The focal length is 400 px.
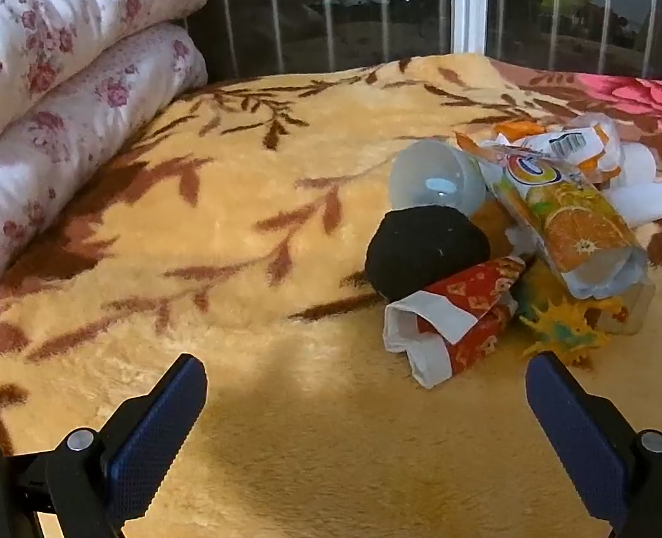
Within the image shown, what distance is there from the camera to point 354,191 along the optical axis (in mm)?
309

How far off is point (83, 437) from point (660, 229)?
1.292ft

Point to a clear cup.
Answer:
[430, 179]

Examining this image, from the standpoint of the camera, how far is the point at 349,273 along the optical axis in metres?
0.26

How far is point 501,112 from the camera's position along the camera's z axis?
42.6 centimetres

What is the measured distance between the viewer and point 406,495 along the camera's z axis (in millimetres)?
133

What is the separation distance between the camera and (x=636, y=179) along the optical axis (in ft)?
0.85

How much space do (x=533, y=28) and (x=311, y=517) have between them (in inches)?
31.83

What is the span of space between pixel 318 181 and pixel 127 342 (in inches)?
7.81

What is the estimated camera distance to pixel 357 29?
0.67m

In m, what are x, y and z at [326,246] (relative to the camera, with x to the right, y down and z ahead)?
(-0.003, -0.015, 0.277)

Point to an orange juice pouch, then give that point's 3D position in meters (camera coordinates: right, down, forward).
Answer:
[578,224], at (0.114, -0.020, 0.157)

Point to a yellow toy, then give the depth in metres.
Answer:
(564, 327), 0.168 metres

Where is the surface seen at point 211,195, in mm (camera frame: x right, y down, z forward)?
(-105, -62, 330)

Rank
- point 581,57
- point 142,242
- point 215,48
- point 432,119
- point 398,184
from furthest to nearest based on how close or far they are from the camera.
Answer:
point 215,48 > point 581,57 > point 432,119 > point 142,242 > point 398,184

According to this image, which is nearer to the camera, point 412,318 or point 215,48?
point 412,318

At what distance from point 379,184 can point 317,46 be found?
0.55 meters

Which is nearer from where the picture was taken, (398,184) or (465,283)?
(465,283)

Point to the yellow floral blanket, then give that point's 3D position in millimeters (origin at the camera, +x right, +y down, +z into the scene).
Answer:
(247, 476), at (-35, 84, 143)

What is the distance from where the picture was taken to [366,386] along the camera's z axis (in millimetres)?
176

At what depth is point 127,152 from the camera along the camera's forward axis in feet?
1.38
